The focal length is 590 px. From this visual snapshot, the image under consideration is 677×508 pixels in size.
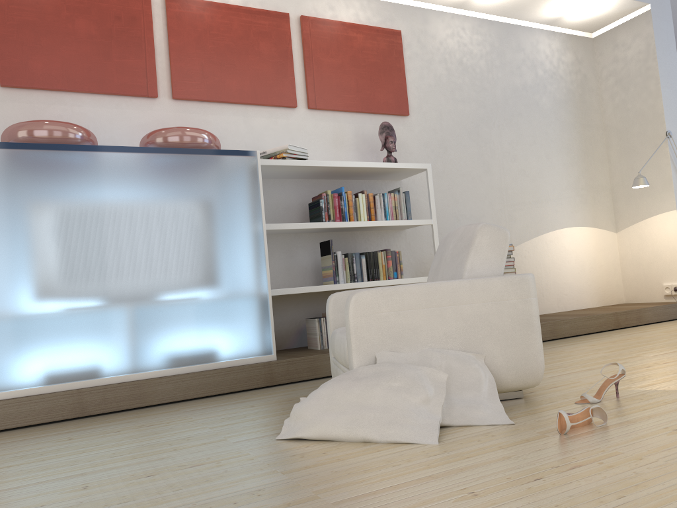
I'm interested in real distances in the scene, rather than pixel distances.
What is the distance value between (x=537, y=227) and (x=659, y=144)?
1538 millimetres

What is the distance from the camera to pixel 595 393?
2.71 m

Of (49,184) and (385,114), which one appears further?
(385,114)

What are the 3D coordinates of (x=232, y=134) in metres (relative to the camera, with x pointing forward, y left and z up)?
(4.56, 0.83, 0.93)

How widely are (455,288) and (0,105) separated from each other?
3209 mm

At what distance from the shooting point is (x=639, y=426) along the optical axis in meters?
2.09

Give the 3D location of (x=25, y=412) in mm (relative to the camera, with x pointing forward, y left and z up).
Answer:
(3124, 1668, -844)

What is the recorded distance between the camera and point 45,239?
129 inches

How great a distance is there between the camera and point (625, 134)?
6.37 meters

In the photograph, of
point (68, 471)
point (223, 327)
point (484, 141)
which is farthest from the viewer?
point (484, 141)

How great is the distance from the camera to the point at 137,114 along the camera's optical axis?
4247mm

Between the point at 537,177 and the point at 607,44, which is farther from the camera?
the point at 607,44

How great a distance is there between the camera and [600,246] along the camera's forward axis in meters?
6.38

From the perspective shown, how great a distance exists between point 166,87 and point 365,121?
1714 millimetres

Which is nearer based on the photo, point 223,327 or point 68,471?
point 68,471

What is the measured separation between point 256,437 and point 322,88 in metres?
3.30

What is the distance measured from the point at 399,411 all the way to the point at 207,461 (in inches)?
28.8

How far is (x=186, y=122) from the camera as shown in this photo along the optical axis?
440 centimetres

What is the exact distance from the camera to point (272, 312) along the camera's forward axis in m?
3.85

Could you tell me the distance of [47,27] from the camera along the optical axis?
3.99 metres

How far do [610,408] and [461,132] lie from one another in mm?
3706

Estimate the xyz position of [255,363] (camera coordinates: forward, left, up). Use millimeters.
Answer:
(3763, 533, -702)

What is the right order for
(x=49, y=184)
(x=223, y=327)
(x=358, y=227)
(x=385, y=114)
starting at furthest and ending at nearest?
1. (x=385, y=114)
2. (x=358, y=227)
3. (x=223, y=327)
4. (x=49, y=184)
